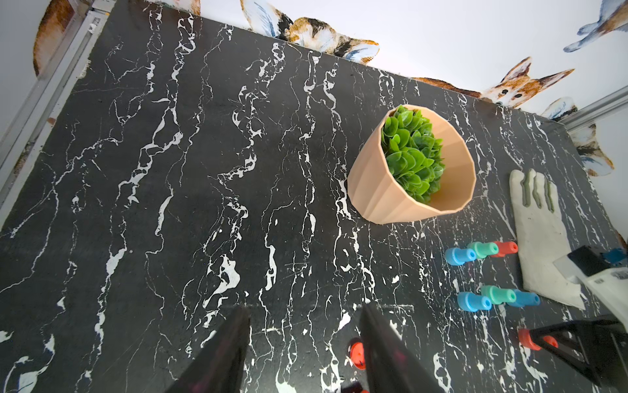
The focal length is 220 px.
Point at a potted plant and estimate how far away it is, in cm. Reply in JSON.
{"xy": [410, 180], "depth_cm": 25.2}
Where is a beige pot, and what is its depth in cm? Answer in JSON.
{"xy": [380, 199], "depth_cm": 26.8}
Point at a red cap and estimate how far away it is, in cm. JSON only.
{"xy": [507, 247], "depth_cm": 36.4}
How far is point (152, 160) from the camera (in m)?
0.29
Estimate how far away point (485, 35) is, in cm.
44.2
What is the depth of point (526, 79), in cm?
53.0
